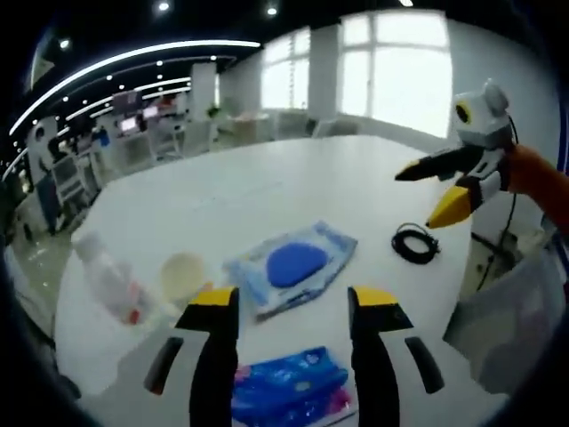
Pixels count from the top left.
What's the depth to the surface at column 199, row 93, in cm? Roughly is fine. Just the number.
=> 413
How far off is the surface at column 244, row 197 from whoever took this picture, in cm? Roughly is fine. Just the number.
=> 51
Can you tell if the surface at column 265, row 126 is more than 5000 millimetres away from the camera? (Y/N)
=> N
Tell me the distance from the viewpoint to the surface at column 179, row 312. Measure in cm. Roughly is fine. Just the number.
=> 21
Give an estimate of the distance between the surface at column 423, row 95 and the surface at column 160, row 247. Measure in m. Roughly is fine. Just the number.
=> 2.61
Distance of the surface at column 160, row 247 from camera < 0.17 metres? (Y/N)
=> N
